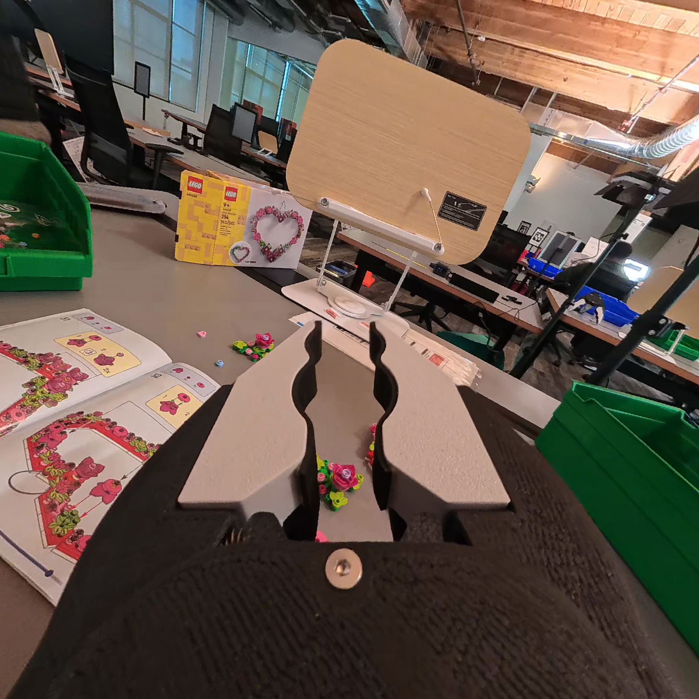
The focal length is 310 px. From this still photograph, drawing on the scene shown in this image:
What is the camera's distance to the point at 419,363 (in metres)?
0.105

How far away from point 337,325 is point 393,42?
19.529 feet

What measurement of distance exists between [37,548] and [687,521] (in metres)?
0.467

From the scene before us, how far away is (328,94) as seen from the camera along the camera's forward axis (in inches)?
18.40

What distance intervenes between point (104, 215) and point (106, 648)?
728 mm

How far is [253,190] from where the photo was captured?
0.523m

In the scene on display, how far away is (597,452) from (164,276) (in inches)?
23.76

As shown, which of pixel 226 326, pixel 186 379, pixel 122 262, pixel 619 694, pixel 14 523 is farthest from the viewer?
pixel 122 262

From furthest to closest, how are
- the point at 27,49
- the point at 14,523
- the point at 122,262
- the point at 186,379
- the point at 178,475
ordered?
the point at 27,49 > the point at 122,262 > the point at 186,379 > the point at 14,523 > the point at 178,475

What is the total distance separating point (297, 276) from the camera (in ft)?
2.149

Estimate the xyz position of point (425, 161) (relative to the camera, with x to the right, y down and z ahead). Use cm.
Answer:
(11.6, -29.0, 48.6)

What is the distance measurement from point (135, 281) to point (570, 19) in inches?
240.13

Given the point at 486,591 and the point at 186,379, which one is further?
the point at 186,379

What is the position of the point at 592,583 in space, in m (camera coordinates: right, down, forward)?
(0.040, 0.039, 0.052)

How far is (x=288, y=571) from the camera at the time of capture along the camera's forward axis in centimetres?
4.9

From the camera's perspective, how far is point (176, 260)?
0.521m

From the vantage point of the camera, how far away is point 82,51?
4.332m

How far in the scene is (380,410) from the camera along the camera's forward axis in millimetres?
376

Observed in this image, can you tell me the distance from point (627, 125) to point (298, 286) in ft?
22.913

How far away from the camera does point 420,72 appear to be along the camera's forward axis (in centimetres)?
46.0

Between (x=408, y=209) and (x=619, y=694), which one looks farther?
(x=408, y=209)

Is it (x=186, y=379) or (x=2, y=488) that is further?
(x=186, y=379)

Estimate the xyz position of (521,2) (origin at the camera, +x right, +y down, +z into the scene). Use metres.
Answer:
(2.201, -4.445, 4.071)
